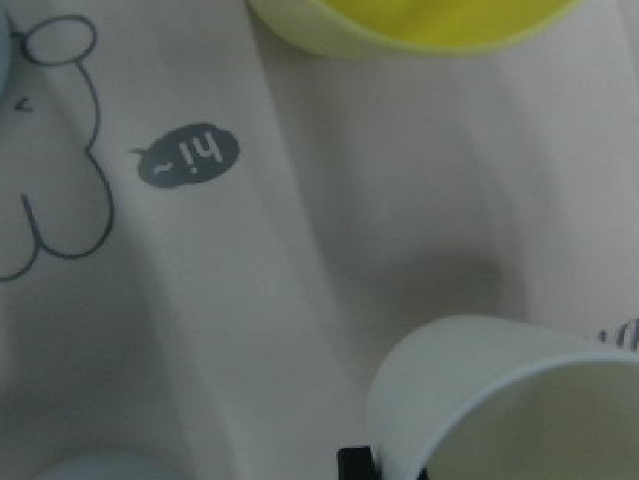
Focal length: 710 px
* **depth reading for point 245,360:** 21 cm.
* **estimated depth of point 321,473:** 22 cm.
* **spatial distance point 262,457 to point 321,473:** 2 cm.
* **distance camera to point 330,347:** 21 cm.
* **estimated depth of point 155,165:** 20 cm.
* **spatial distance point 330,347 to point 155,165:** 7 cm.
